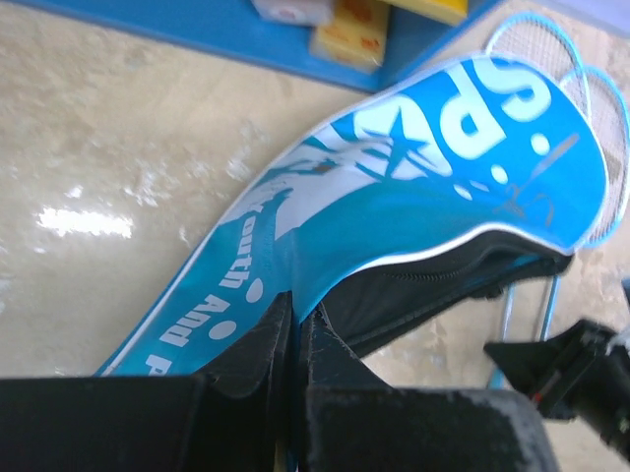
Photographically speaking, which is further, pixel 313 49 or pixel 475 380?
pixel 475 380

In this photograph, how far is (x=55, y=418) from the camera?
0.030 metres

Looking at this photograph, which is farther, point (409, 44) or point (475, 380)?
point (475, 380)

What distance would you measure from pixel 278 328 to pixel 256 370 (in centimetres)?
2.7

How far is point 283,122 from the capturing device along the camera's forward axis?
367mm

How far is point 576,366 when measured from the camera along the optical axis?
0.324 metres

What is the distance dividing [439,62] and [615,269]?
37.8 centimetres

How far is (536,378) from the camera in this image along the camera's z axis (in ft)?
1.198

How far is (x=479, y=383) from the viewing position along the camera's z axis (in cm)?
43.4

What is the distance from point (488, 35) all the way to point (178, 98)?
1.249 feet

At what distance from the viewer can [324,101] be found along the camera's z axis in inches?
15.09

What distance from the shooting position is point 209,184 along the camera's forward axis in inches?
13.37

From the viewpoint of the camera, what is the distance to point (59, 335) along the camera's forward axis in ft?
0.961

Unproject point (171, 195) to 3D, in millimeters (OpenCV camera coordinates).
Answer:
(-128, -38, 328)

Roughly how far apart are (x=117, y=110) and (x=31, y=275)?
5.78 inches

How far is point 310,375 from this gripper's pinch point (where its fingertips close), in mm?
75

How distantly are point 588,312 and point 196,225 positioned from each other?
1.654ft

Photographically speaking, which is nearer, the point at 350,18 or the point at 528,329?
the point at 350,18

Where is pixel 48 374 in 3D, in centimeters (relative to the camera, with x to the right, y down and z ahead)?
(-20.8, 10.3, 28.9)

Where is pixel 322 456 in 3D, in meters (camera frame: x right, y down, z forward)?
(0.000, 0.017, 0.029)

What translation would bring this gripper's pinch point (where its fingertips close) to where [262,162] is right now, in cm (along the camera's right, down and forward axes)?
(-4.7, -9.6, 20.9)

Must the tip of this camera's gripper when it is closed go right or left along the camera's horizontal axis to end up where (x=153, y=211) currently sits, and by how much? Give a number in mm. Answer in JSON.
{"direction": "left", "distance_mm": 134}

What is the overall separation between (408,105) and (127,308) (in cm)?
31.7

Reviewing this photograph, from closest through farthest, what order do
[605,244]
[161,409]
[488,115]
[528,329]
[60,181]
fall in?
[161,409]
[60,181]
[488,115]
[528,329]
[605,244]

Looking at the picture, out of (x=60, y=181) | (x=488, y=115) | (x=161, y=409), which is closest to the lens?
(x=161, y=409)

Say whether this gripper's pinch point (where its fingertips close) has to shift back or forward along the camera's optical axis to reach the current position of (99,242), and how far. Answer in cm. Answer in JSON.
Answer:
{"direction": "forward", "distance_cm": 15.8}

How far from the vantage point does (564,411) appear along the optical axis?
0.341 metres
